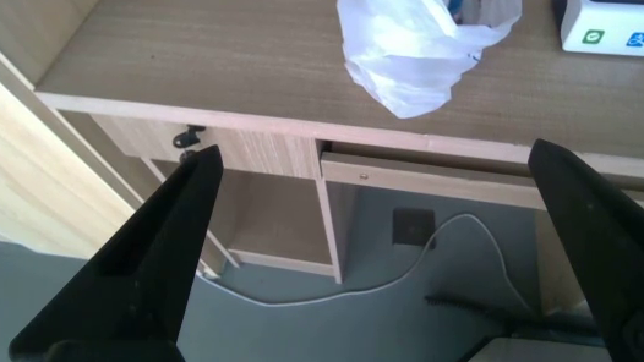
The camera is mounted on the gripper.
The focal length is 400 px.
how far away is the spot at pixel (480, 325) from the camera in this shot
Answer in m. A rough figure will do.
About 0.95 m
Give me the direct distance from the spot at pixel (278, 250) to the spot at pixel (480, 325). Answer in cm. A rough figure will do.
About 52 cm
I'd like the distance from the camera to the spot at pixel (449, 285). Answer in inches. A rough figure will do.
About 40 in
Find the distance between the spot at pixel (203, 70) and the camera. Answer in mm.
About 451 mm
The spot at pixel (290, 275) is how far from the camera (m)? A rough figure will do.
About 1.05 m
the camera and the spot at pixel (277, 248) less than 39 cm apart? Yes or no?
No
